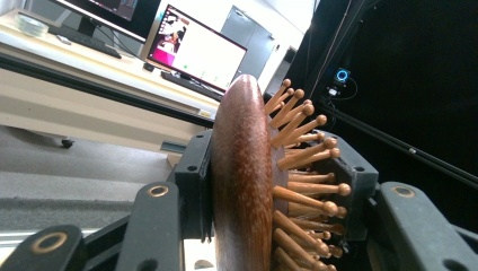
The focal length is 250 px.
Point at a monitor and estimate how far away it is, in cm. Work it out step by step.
Location: (189, 49)
Edge pixels: (156, 31), (233, 74)
Size in pixels = √((233 − 156)² + (74 − 31)²) = 88 px
Physical size ≈ 58.8 cm
Depth = focal length × physical size / size in pixels = 250 × 58.8 / 88 = 167.0 cm
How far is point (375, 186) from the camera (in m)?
0.080
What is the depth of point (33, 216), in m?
1.097
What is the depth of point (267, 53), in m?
4.776
